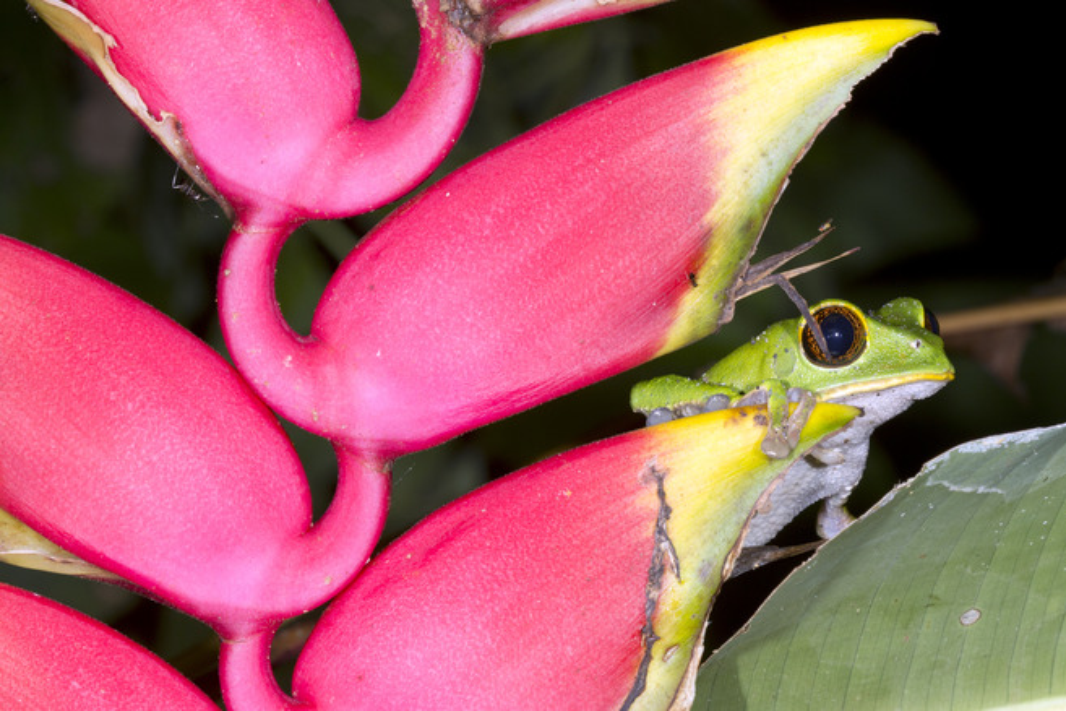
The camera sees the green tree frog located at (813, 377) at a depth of 21 centimeters.
